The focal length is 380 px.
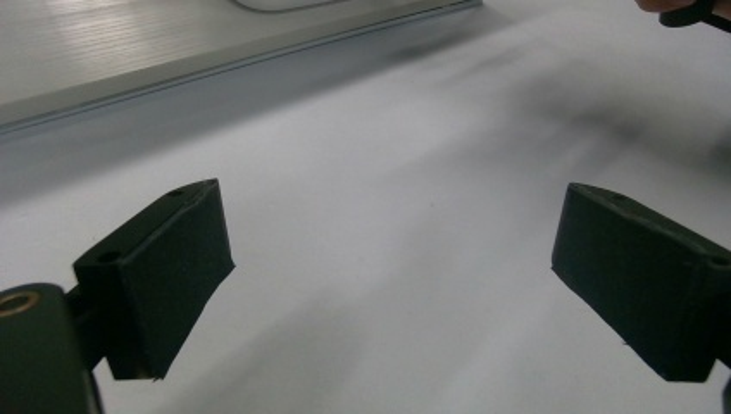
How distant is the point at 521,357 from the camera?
5.52 inches

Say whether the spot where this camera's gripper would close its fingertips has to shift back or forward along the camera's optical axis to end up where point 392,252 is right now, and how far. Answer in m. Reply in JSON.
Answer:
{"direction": "forward", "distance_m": 0.049}

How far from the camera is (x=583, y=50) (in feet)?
1.048

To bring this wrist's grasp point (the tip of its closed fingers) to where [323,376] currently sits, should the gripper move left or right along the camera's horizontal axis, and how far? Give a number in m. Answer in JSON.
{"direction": "left", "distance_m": 0.024}

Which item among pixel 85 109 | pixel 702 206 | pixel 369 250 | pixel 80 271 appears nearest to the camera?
pixel 80 271

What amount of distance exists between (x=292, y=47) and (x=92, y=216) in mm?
153

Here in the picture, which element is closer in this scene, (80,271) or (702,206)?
(80,271)

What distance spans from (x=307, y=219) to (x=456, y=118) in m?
0.120

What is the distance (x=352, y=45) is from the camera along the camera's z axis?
26.2 cm

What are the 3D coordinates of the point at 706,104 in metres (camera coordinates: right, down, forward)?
(0.268, -0.081, 0.293)

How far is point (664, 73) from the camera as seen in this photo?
1.039 ft

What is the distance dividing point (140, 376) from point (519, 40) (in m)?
0.343

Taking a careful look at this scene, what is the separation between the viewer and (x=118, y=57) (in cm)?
19.0

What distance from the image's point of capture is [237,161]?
180 mm

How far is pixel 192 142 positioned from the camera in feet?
0.598

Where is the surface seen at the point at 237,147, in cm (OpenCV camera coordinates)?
(-6.4, -3.0, 18.5)

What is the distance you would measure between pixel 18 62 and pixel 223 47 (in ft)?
0.304

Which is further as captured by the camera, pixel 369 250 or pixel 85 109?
pixel 85 109

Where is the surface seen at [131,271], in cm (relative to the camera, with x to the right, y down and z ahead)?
(-4.0, 1.1, 6.4)

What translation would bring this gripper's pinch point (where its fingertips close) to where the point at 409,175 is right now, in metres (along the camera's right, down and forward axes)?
(0.013, -0.018, 0.081)

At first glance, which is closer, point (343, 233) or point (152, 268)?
point (152, 268)

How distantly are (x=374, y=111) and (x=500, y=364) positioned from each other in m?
0.149

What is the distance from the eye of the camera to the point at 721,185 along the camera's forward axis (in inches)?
9.07

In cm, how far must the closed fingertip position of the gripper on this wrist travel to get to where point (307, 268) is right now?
5.5

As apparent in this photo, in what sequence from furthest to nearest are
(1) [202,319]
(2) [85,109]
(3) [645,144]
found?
(3) [645,144]
(2) [85,109]
(1) [202,319]

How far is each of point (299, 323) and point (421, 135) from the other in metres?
0.127

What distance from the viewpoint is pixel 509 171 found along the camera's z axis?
20.7 cm
